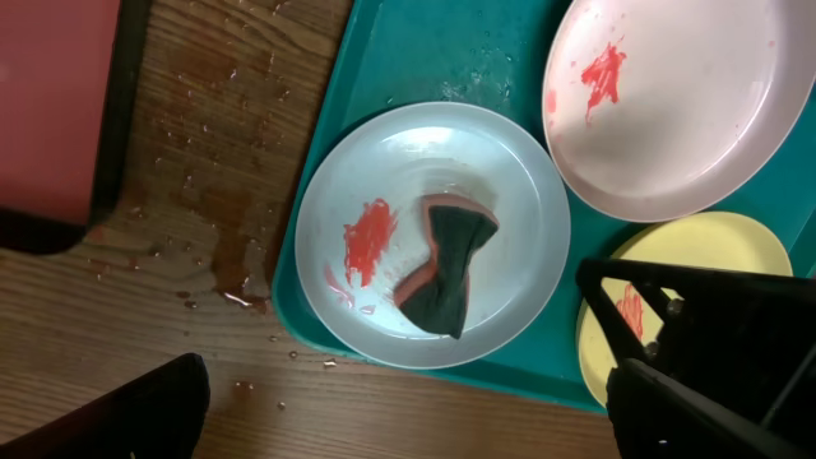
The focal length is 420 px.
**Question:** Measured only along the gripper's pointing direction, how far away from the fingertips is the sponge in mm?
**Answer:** approx. 169 millimeters

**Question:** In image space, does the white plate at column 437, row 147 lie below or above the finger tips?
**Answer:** above

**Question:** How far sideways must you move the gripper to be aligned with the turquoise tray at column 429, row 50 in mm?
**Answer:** right: 13 millimeters

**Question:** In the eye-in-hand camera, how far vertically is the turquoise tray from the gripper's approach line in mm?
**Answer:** up: 60 millimeters

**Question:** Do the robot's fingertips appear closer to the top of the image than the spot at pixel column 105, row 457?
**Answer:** yes

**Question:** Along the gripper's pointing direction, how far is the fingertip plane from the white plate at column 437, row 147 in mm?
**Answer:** approx. 202 millimeters

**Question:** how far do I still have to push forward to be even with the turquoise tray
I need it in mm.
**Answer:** approx. 213 millimeters

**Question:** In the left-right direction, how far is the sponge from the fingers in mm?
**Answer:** right: 33 millimeters

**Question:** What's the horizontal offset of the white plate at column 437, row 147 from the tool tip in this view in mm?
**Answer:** right: 19 millimeters

